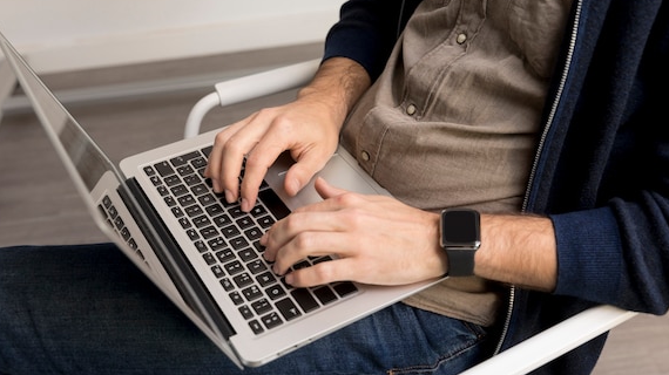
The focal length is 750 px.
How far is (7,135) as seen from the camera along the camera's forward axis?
2.32 meters

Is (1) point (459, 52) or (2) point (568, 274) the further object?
(1) point (459, 52)

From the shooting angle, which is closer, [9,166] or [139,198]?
[139,198]

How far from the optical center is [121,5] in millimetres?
2501

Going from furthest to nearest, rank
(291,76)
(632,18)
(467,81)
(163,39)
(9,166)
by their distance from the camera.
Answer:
1. (163,39)
2. (9,166)
3. (291,76)
4. (467,81)
5. (632,18)

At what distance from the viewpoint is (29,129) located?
92.2 inches

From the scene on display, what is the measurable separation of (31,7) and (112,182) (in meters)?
1.88

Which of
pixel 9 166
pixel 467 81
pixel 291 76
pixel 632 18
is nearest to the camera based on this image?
pixel 632 18

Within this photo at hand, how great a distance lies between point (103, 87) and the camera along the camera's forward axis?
2362mm

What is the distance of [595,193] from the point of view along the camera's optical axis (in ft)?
2.96

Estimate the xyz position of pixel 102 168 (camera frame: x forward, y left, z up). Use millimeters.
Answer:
(808, 251, 21)

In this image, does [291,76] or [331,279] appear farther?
[291,76]

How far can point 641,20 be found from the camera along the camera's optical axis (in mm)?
791

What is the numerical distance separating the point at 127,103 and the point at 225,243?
5.35 feet

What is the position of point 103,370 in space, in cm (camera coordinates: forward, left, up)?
(94, 29, -23)

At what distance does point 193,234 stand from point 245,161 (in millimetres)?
138

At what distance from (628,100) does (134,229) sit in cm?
58

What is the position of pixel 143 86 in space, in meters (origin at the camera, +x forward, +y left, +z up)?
(2.31, 0.59, 0.31)

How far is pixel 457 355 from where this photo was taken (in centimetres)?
95

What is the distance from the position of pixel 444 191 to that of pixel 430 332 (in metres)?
0.18

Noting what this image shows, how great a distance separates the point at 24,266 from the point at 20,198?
1175mm

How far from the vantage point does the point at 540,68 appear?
0.90 meters

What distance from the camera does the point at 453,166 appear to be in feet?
3.16
